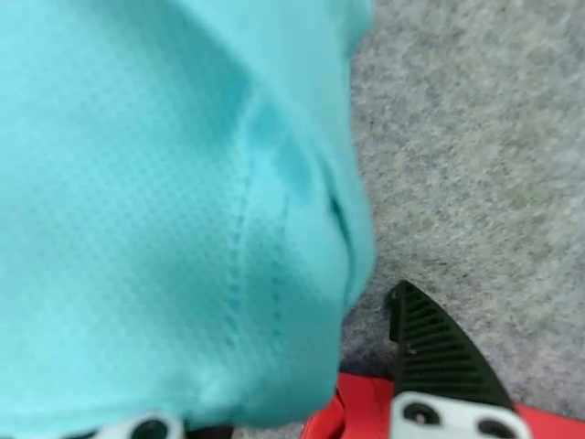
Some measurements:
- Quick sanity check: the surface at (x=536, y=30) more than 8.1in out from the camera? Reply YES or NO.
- NO
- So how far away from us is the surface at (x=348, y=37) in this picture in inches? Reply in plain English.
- Close to 3.7in.
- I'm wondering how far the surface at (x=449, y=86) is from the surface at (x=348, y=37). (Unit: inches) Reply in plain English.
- My estimate is 1.1in.
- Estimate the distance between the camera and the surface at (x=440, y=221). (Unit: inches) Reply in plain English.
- Roughly 4.5in.
